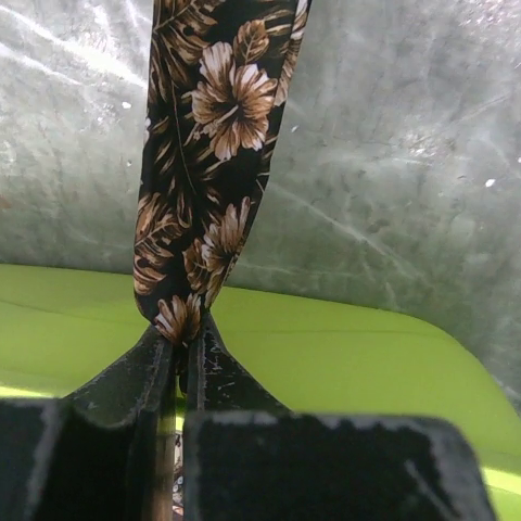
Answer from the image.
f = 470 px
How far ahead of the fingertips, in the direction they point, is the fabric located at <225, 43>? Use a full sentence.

Counting only the direction the gripper points, the fabric located at <225, 43> is ahead of the jaw tips by 2.2 centimetres.

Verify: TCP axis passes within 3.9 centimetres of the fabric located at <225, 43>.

No.

